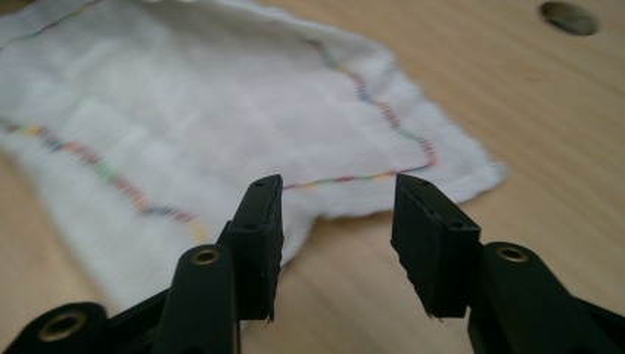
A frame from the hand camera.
Q: So how far away from us is the cloth located at x=221, y=111 in this picture in mm? Leave out the unit.
A: 192
Q: Depth to the spot at x=299, y=123, please. Answer in mm. Leave out the unit.
A: 193
Q: What distance is there between the cloth located at x=221, y=111 and the spot at x=565, y=202 in mm? Leave out the unit.
A: 204
Q: From the camera's point of view, which is nearer: the spot at x=602, y=270 or the spot at x=562, y=89?
A: spot at x=602, y=270
Q: Report the depth value at the spot at x=565, y=202. Answer in mm. Leave out the unit.
A: 179
